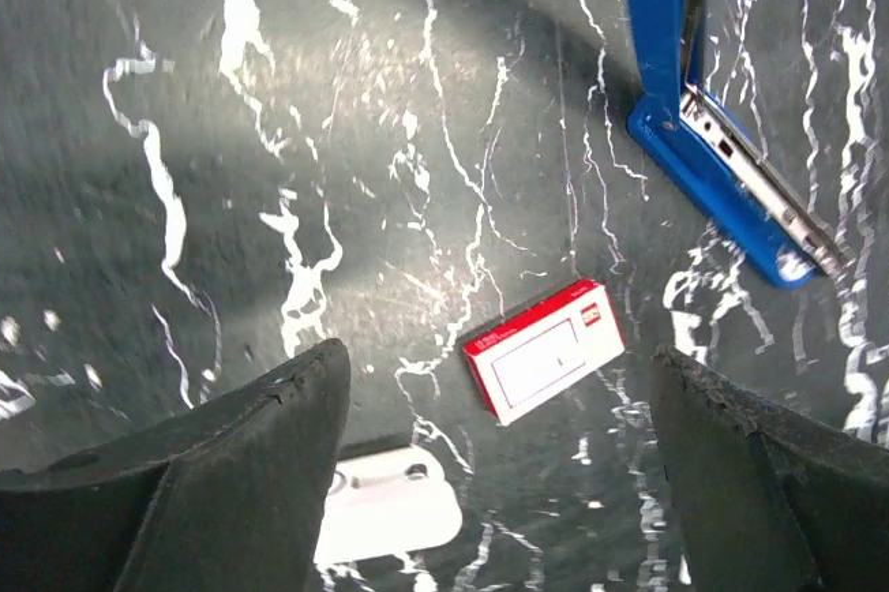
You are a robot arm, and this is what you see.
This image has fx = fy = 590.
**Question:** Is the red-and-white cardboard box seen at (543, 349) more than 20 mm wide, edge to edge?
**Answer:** yes

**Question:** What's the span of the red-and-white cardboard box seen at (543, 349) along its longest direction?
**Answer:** That's around 72 mm.

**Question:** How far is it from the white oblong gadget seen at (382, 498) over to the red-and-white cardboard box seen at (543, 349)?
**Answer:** Roughly 91 mm.

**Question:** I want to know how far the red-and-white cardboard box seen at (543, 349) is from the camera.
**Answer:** Estimated at 264 mm.

